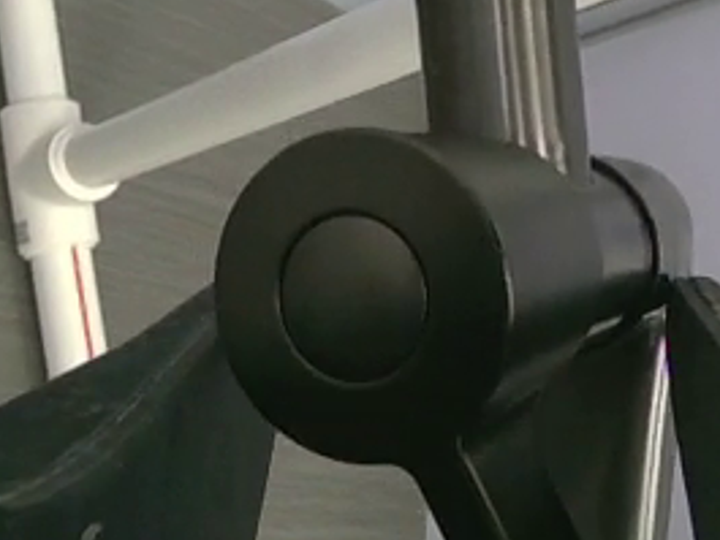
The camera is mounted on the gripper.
The range from the camera to point column 362, row 145 is 10 centimetres.
The depth at point column 504, row 17 is 12 centimetres.
Looking through the camera, point column 455, row 421 is about 10 centimetres away.
The range from the camera to point column 607, row 142 is 67 centimetres.
